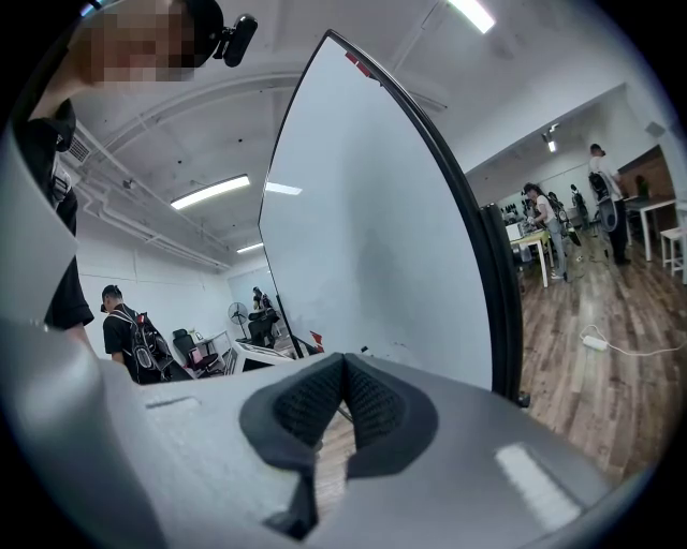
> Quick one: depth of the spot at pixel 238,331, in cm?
Roughly 428.4 centimeters
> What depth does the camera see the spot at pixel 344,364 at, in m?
Roughly 0.096 meters
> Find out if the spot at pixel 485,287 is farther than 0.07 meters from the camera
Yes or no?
Yes
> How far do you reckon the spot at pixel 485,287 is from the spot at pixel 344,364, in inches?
Roughly 6.9 inches
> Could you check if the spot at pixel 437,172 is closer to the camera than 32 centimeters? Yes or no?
Yes
